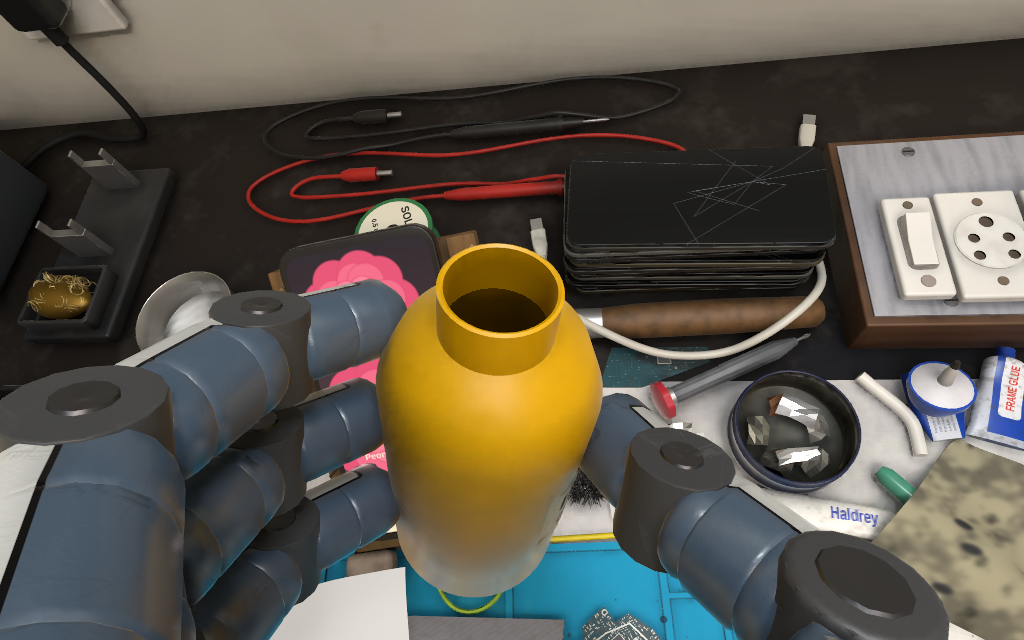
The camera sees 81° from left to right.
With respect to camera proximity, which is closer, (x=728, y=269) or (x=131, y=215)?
(x=728, y=269)

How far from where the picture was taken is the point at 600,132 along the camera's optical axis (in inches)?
17.37

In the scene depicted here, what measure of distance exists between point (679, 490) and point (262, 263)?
15.86 inches

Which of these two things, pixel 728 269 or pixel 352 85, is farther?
pixel 352 85

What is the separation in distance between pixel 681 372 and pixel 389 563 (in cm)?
19.5

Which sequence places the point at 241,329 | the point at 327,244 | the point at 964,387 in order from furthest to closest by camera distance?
1. the point at 964,387
2. the point at 327,244
3. the point at 241,329

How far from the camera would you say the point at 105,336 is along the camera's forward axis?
1.368ft

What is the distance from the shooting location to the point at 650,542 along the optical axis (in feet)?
0.356

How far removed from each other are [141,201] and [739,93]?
1.519 ft

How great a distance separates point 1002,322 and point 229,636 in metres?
0.365

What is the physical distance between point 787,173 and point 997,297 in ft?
0.394

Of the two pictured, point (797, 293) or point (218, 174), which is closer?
point (797, 293)

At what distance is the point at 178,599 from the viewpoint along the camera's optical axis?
0.056 meters

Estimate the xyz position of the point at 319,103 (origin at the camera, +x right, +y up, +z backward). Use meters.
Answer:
(-0.162, 0.182, -0.502)

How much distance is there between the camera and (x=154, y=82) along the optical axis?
0.495 meters

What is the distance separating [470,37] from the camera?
0.441 meters

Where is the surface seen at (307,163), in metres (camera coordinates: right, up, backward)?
(-0.162, 0.124, -0.474)

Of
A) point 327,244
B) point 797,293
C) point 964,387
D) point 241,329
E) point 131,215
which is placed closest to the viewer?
point 241,329

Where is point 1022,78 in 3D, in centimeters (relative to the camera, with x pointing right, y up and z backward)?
(34.5, 16.3, -40.4)

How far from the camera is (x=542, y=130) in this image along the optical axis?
44.3cm

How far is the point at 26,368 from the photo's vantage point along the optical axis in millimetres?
430

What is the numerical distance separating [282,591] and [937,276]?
13.38 inches

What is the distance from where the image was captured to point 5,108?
53.1 cm
